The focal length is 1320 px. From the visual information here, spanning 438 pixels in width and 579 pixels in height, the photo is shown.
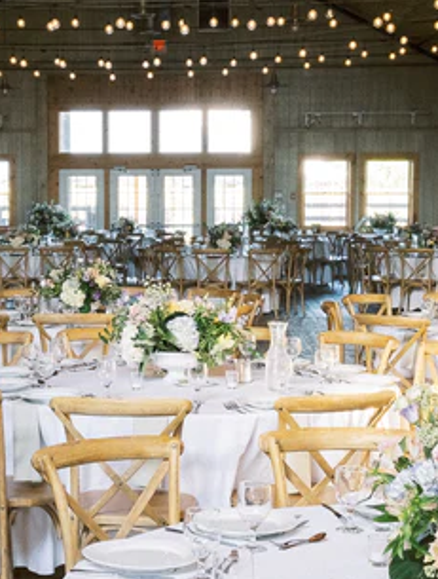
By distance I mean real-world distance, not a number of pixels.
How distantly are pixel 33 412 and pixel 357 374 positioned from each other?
150 centimetres

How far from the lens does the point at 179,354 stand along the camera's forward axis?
568 cm

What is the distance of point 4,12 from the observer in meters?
23.7

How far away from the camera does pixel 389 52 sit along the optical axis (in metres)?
23.6

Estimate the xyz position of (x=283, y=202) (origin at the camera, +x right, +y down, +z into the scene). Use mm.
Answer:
(1146, -1551, 24057)

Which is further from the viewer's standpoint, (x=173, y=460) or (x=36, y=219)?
(x=36, y=219)

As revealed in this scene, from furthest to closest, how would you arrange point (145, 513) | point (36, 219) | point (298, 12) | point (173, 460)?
point (298, 12) > point (36, 219) > point (145, 513) > point (173, 460)

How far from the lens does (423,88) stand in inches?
957

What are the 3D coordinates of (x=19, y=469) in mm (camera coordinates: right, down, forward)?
(-791, 715, 5197)

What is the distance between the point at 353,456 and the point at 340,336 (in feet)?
8.82

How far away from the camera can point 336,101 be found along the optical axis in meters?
24.2

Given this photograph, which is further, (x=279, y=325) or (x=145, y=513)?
(x=279, y=325)

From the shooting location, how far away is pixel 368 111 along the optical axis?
79.8ft

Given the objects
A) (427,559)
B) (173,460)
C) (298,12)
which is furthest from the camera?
(298,12)

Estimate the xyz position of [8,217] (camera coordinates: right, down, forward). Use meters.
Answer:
(-3.89, -1.33, 24.47)

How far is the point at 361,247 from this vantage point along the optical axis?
17708mm

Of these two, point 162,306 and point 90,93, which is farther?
point 90,93

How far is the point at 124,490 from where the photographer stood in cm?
455

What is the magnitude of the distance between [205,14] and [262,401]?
19161mm

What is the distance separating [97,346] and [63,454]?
4.09m

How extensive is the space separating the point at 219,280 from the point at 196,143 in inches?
332

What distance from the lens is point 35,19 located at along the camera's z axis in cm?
2392

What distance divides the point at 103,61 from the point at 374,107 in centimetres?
605
